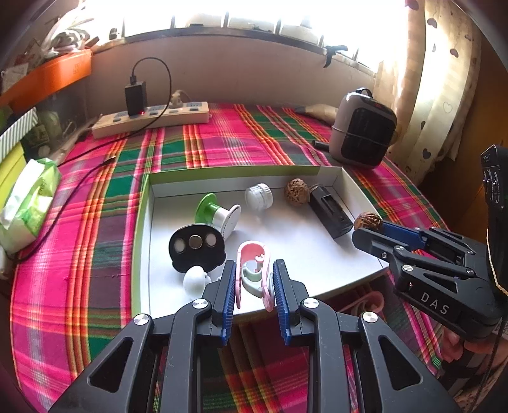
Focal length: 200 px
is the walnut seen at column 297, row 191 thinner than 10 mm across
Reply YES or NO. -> NO
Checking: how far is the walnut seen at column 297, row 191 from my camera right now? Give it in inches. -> roughly 8.2 in
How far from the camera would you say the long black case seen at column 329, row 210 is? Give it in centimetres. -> roughly 20.4 cm
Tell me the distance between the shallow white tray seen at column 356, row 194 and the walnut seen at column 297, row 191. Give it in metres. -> roughly 0.081 m
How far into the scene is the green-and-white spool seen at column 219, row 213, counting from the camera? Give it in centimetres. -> roughly 16.6 cm
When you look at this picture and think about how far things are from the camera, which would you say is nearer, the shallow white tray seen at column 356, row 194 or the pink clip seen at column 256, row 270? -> the pink clip
